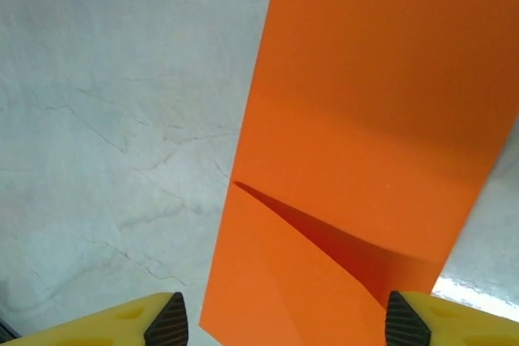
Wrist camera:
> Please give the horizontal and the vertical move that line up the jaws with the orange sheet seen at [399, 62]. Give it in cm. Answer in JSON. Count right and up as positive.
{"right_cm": 3.9, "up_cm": 4.4}
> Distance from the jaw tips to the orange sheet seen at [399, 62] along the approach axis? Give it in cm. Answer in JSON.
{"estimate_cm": 6.9}
